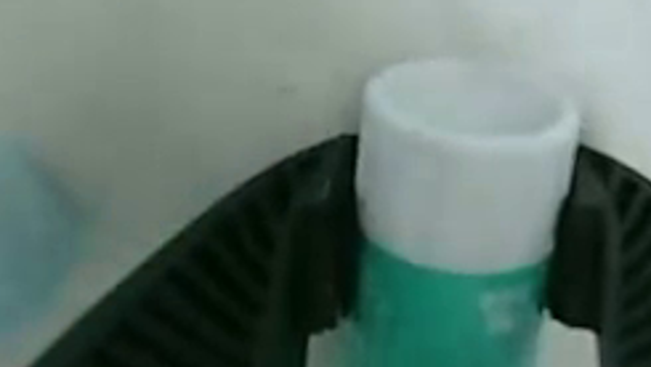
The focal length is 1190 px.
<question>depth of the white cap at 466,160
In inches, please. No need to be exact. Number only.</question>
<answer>4</answer>
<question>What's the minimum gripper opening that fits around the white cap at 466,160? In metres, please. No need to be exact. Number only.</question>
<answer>0.02</answer>
